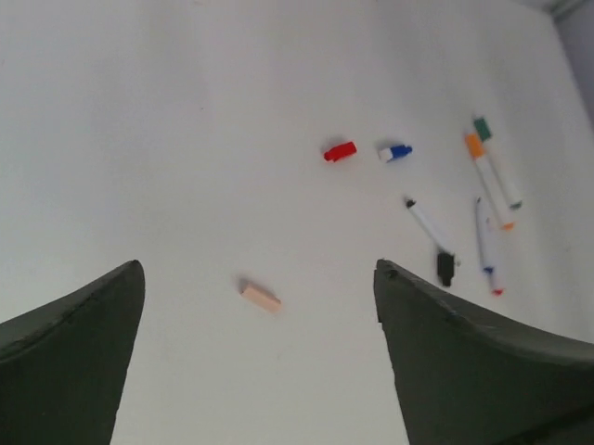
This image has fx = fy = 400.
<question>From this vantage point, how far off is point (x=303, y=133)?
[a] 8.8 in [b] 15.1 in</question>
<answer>[b]</answer>
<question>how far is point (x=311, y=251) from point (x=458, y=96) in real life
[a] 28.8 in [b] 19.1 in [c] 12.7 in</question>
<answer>[c]</answer>
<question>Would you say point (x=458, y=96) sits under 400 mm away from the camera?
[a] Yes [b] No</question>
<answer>[b]</answer>
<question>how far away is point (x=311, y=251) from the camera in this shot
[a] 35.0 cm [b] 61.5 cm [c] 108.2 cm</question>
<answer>[a]</answer>
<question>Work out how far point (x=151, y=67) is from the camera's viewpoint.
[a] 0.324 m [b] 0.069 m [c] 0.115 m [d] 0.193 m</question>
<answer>[a]</answer>
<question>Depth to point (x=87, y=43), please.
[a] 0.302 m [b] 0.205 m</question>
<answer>[a]</answer>
